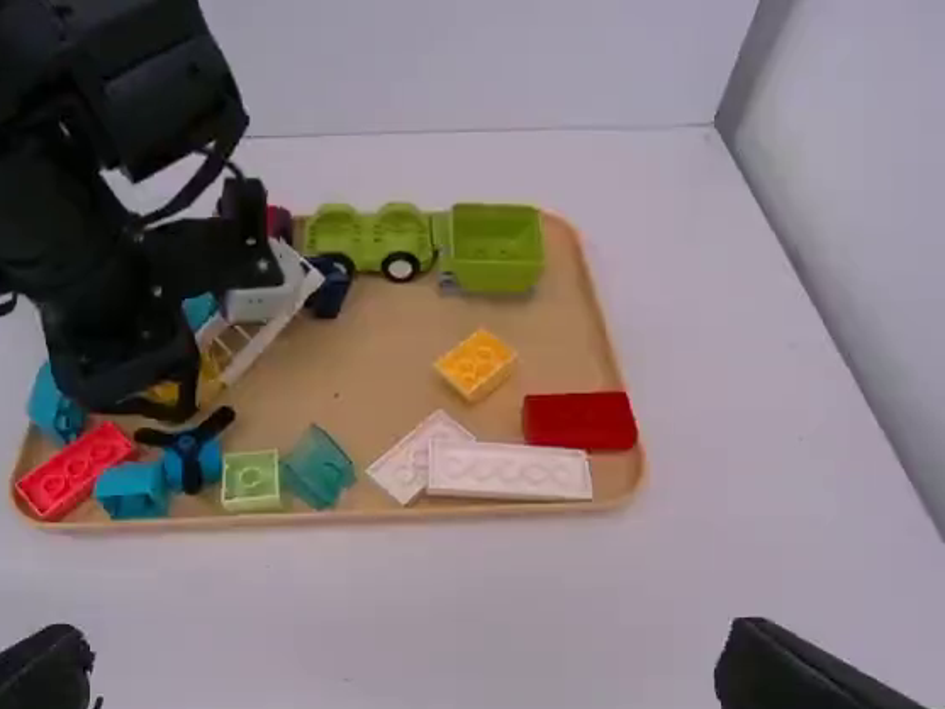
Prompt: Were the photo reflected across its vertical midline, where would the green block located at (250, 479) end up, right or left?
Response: right

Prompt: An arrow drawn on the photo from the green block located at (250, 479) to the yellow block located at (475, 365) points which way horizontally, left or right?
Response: right

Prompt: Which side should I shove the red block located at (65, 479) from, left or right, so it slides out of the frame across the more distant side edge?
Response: left

